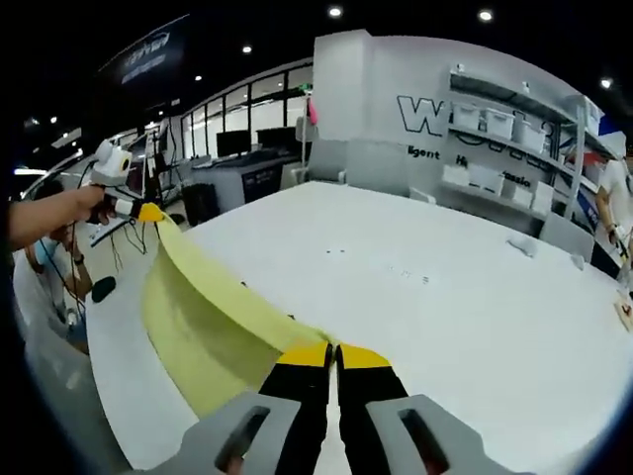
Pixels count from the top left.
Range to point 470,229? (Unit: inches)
25 inches
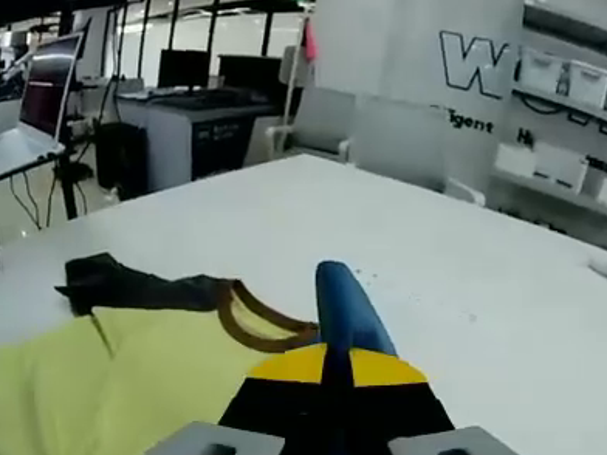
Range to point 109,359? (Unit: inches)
12 inches
